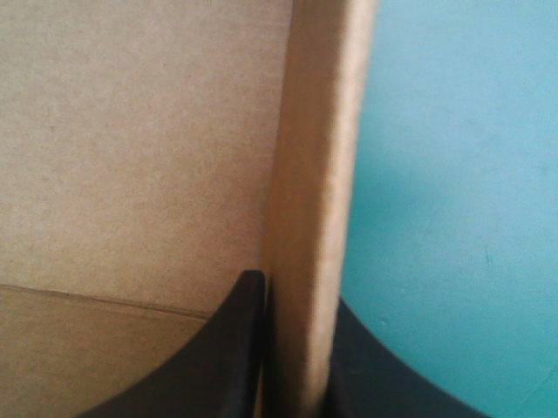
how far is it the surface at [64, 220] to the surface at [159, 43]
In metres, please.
Approximately 0.077m
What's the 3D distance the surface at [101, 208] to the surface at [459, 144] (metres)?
Approximately 0.135m
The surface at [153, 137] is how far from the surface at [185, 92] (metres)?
Approximately 0.020m
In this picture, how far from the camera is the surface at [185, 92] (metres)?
Approximately 0.154m
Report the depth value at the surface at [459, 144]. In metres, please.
Approximately 0.156m
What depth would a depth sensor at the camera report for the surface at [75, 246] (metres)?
Approximately 0.169m
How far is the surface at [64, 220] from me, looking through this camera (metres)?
Approximately 0.167m
